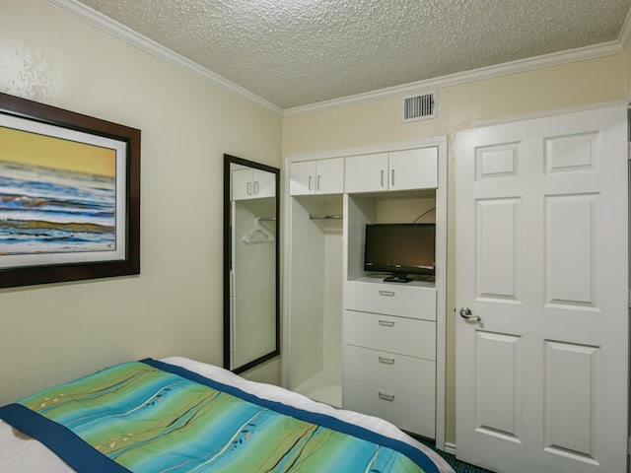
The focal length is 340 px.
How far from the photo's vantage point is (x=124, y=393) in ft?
4.82

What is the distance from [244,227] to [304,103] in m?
1.20

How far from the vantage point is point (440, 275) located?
7.79ft

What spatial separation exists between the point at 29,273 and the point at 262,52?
1.70 meters

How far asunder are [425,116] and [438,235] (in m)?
0.87

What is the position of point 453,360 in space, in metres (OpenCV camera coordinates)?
(0.95, 0.85, 2.34)

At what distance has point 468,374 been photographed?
2203 mm

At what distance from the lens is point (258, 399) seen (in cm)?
148

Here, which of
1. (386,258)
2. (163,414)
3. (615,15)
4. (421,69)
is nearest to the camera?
(163,414)

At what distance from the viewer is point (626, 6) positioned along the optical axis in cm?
164

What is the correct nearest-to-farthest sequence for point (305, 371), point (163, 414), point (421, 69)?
point (163, 414), point (421, 69), point (305, 371)

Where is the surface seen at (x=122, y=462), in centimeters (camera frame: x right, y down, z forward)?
(-59, 70, 104)

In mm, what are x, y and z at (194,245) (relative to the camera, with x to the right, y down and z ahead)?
(-811, 63, 2279)

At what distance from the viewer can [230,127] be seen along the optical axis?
2.55 metres

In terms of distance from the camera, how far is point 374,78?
2428 millimetres

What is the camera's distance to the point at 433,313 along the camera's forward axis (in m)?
2.39

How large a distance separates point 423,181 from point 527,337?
3.87 ft

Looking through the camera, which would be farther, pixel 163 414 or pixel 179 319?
pixel 179 319

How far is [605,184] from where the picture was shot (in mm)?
1819

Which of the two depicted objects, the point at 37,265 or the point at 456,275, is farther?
the point at 456,275

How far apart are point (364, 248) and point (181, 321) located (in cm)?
154

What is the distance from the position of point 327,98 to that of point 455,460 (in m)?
2.80

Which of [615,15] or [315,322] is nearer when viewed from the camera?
[615,15]
